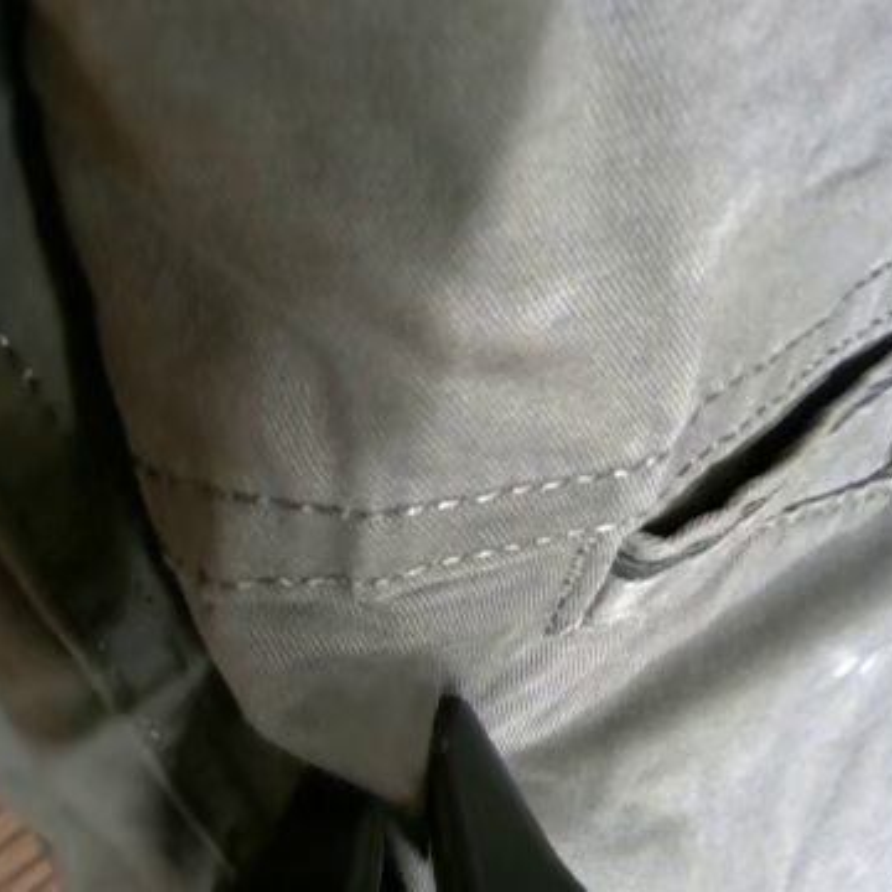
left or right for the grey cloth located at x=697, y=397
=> Right
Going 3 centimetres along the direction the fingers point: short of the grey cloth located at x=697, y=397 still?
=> Yes
